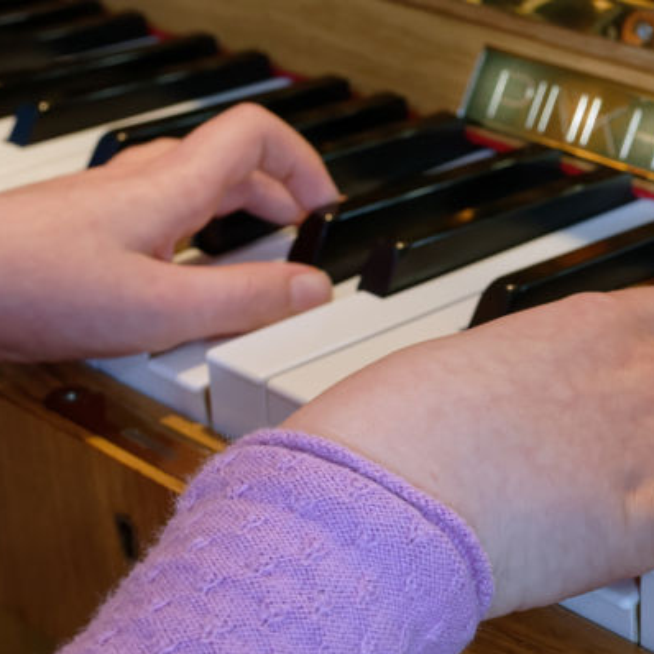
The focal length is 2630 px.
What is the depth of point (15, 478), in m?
0.68
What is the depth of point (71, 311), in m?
0.66
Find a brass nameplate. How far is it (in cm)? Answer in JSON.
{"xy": [648, 133], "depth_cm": 73.2}
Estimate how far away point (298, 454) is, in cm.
53.9
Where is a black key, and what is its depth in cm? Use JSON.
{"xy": [357, 171], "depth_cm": 74.9}
